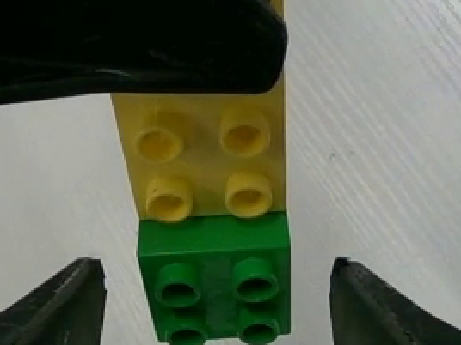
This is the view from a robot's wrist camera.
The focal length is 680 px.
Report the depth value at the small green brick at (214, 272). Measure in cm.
13.5 cm from the camera.
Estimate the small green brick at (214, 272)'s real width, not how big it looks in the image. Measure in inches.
Somewhere near 1.1 in.
